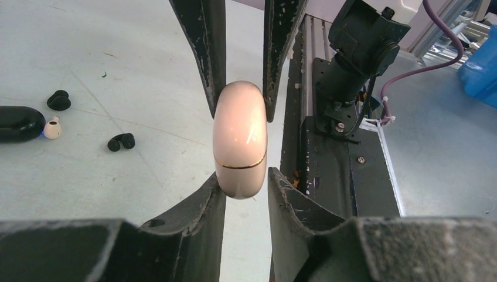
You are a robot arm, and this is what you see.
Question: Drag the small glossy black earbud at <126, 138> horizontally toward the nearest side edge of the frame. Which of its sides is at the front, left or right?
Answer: Left.

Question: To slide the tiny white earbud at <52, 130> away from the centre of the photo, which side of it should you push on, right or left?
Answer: Right.

